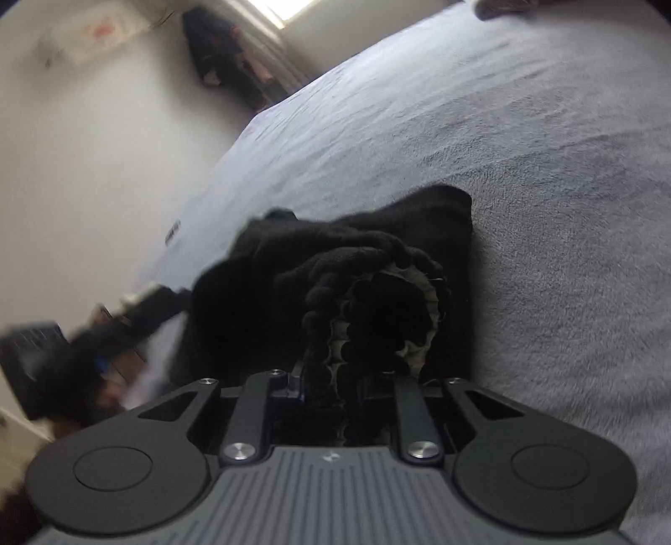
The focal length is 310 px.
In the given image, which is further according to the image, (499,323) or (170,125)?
(170,125)

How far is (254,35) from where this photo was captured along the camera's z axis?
6.319 feet

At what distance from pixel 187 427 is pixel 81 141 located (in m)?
2.302

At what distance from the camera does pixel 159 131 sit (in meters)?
1.837

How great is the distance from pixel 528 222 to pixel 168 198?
218.9 centimetres

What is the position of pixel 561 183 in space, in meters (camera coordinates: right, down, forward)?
(0.179, -0.078, 0.187)

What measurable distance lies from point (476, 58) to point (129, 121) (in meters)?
2.238

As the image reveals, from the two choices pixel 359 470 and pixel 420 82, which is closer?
pixel 359 470

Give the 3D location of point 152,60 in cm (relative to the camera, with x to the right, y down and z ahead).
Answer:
(-146.7, -183.1, 173.9)

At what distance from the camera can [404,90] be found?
0.530 meters

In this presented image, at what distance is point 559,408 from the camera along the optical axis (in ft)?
0.389

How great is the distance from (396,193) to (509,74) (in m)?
0.274

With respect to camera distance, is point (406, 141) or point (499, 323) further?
point (406, 141)

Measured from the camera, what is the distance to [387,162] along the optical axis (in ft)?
1.273

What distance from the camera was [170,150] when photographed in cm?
190.7

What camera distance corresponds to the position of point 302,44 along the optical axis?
6.784 ft

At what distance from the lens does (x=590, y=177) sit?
6.61 inches
